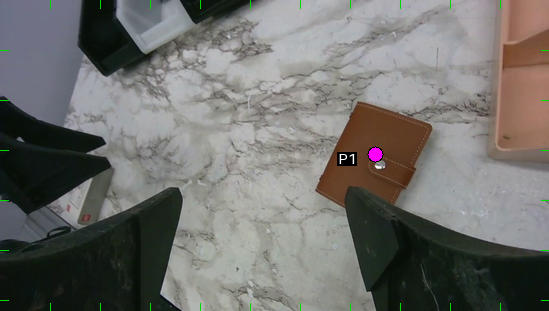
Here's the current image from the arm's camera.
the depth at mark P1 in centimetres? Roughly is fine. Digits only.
27

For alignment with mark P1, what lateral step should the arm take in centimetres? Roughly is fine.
right by 10

